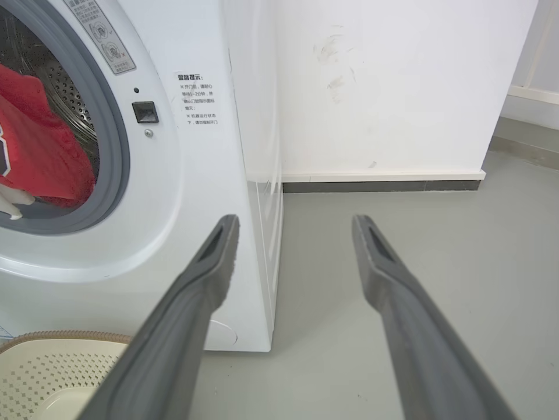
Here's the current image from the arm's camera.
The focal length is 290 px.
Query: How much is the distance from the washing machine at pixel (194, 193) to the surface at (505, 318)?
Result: It comes to 68.9 cm.
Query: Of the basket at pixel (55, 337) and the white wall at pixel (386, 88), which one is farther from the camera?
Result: The white wall, it's more distant.
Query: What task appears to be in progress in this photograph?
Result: Loading or unloading laundry
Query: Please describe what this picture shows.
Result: The picture shows two grey gripper fingers above a grey floor, with a white front-loading machine holding red fabric on the left, a pale perforated basket below it, and a scuffed white surface behind.
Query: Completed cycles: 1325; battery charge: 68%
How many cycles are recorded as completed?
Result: 1325 cycles
